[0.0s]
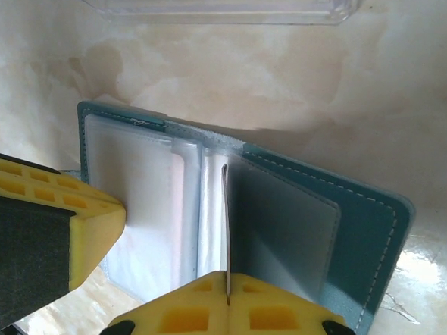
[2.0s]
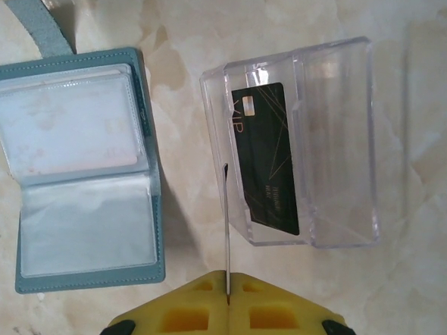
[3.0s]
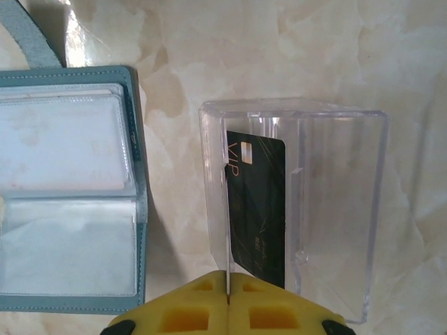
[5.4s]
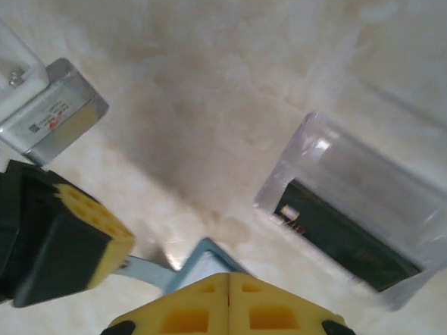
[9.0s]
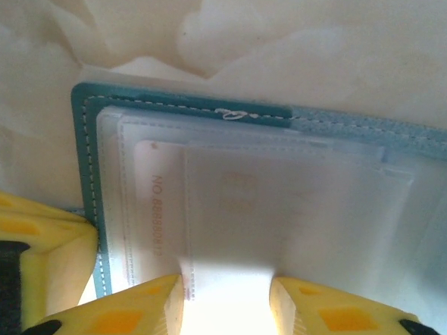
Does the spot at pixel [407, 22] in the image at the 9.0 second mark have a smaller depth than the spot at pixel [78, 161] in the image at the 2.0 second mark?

yes

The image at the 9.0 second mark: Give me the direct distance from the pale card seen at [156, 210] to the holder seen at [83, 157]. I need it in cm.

2.7 cm

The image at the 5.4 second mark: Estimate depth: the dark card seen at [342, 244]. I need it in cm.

17.8 cm

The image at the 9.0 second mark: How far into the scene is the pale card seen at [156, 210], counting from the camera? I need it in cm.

8.9 cm

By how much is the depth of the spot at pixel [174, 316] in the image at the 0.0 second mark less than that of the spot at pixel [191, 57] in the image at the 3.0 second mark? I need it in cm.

10.3 cm

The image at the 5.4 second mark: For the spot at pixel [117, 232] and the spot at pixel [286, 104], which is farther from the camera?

the spot at pixel [286, 104]

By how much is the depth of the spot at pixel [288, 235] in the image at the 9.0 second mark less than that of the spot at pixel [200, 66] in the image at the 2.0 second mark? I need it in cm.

11.0 cm

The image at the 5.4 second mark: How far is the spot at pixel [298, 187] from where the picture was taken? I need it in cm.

18.1 cm

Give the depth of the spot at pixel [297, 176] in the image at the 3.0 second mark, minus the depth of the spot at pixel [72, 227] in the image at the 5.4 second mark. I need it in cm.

3.0 cm

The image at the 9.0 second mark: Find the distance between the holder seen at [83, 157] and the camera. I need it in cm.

9.0 cm

